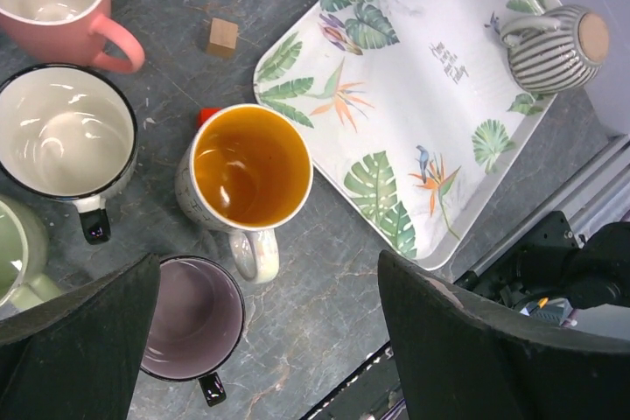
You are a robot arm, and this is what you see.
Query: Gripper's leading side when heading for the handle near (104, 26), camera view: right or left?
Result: left
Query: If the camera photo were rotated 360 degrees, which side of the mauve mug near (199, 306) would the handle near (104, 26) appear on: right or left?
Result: left
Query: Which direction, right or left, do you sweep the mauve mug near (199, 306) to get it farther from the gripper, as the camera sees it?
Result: left
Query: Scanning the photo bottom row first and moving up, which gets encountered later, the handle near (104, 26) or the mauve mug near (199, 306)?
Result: the handle
